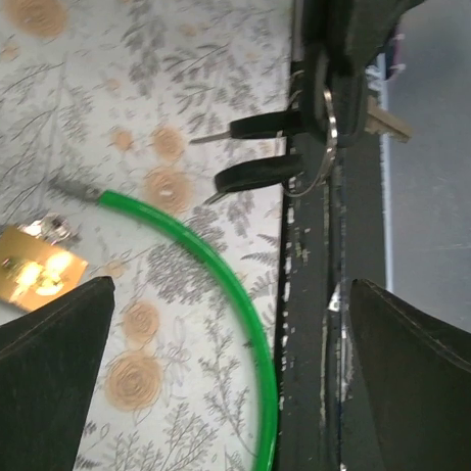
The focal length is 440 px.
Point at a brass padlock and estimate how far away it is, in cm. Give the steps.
Pixel: (30, 272)
Endpoints: (15, 304), (44, 241)
Apparent span = sqrt((44 - 15)**2 + (304 - 241)**2) = 69 px
Physical span ~ 4.3 cm
Depth = focal length * physical span / apparent span = 440 * 4.3 / 69 = 27.4 cm
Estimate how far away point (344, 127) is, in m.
0.119
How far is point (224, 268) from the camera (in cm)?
35.2
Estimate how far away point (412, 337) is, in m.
0.097
